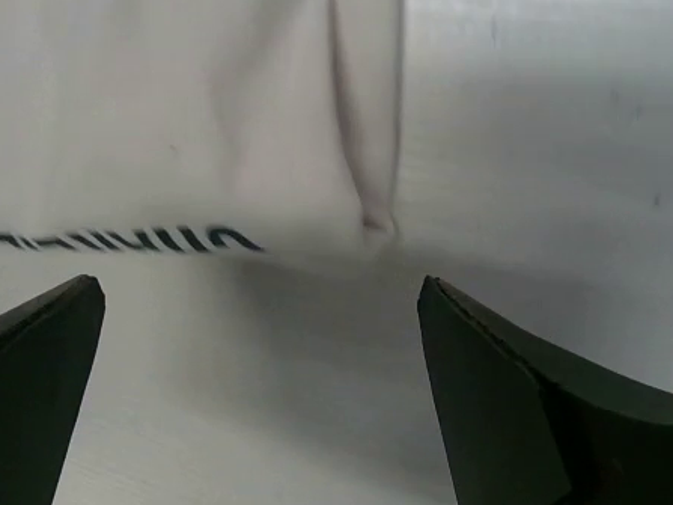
Q1. Determine whether the point at column 79, row 15 or the point at column 440, row 5 is closer to the camera.
A1. the point at column 440, row 5

Q2. Find the distance between the point at column 530, row 201 and the camera.
A2. about 16.9 centimetres

Q3. How much distance separates the camera from the point at column 444, row 70?
A3. about 16.4 centimetres

Q4. Determine whether the point at column 79, row 433 or the point at column 341, row 41 is closer to the camera.
A4. the point at column 341, row 41

Q5. Looking at this photo, what's the depth of the point at column 609, row 287?
A5. about 17.1 centimetres

